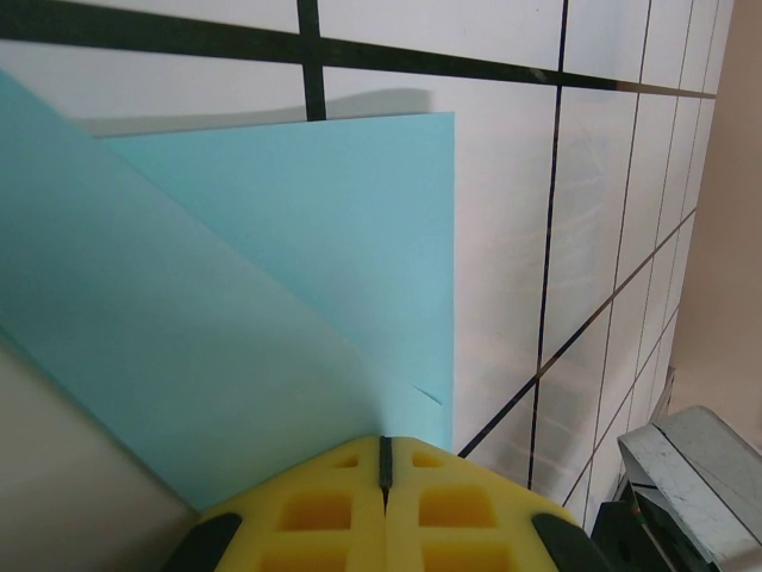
* **TCP delta to the creased turquoise-blue paper sheet at (x=212, y=366) (millimetres; count left and down and forward as positive):** (24, -34, -16)
* **planar TCP move to the blue paper at (x=337, y=207) (millimetres; count left and down as positive):** (8, -50)
* **estimated depth of the blue paper at (x=337, y=207) (millimetres):** 78
